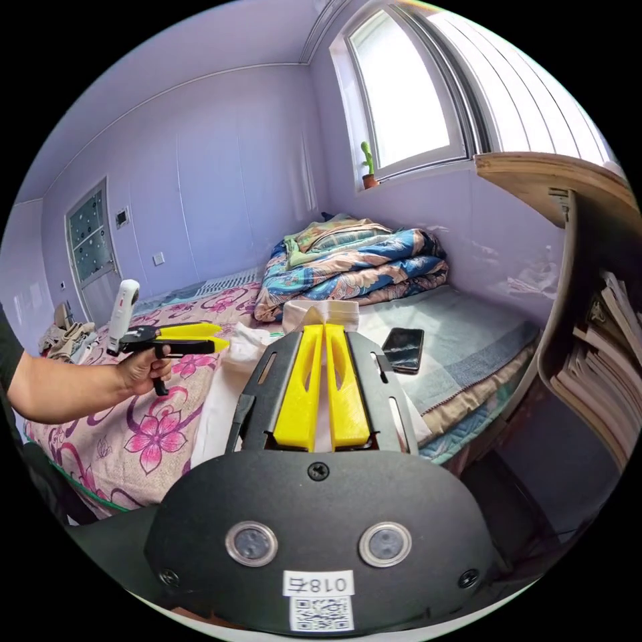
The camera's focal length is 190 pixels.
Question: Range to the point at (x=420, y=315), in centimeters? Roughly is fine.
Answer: around 48 centimeters

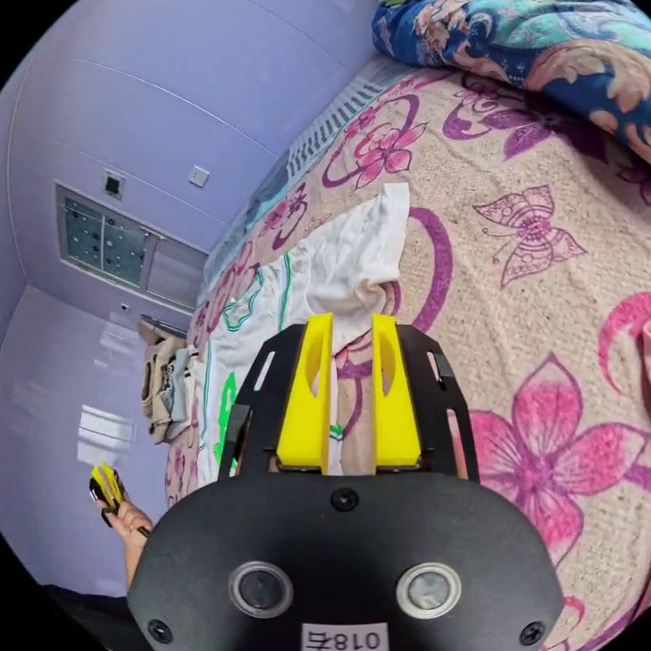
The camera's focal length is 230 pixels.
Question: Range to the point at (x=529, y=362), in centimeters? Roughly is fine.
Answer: around 10 centimeters

